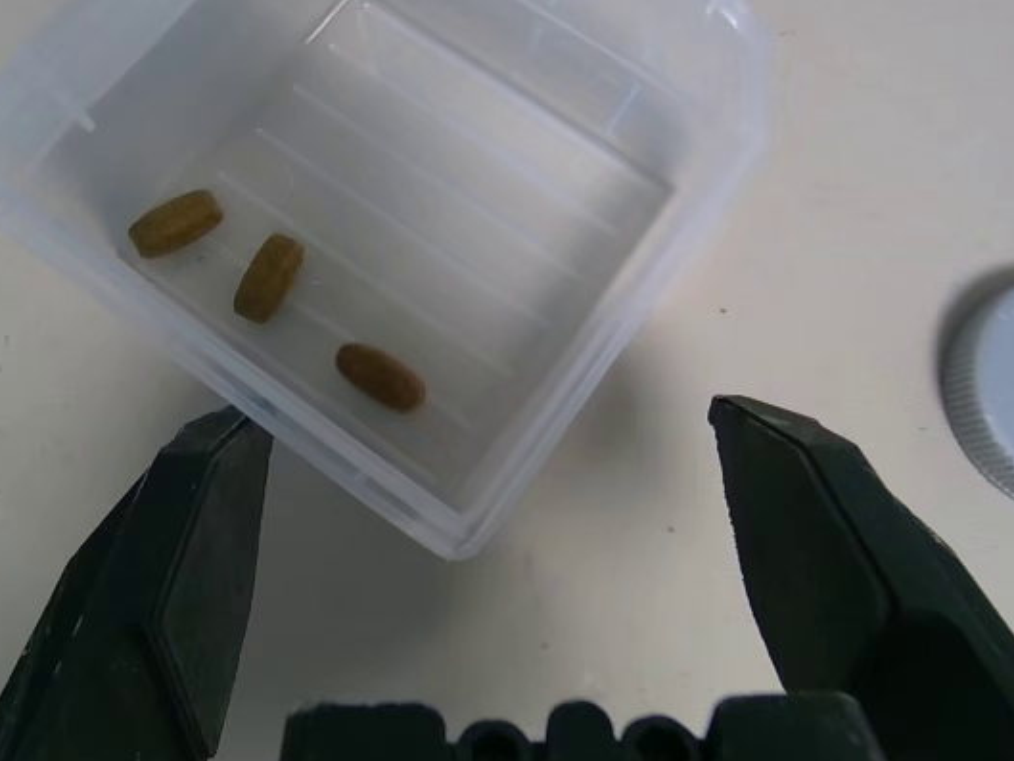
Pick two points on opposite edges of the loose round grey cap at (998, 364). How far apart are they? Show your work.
Real size ≈ 3.9 cm
Edge pixels: (998, 292), (998, 489)
Size in the image = 489 - 292 = 197 px
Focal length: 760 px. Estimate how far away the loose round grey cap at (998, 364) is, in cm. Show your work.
Distance = focal length * real size / size in the image = 760 * 3.9 / 197 = 15.0 cm
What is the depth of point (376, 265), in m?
0.161
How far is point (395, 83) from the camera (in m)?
0.173
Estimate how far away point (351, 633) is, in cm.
14.4
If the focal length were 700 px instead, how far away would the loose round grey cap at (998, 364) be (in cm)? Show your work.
Distance = focal length * real size / size in the image = 700 * 3.9 / 197 = 13.9 cm
